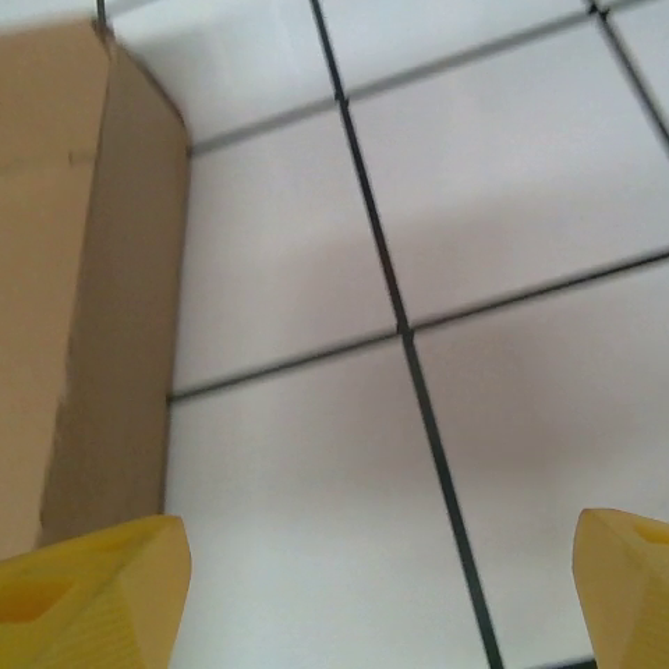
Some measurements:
Operator: Camera distance of the box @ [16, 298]?
Robot: 8.5 inches.
Operator: Must the jaws be moved left so they line up with the box? Reply YES or NO.
Robot: YES.
